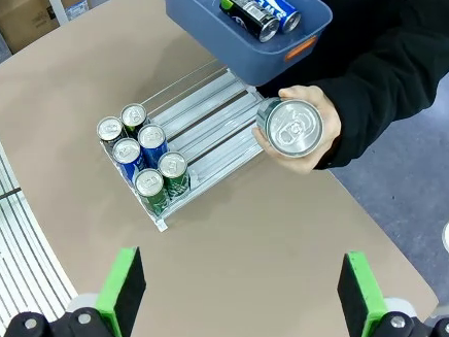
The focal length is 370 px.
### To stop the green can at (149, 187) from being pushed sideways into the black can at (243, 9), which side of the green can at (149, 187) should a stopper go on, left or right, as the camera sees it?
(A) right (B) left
A

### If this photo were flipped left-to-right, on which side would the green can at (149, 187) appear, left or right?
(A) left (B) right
B

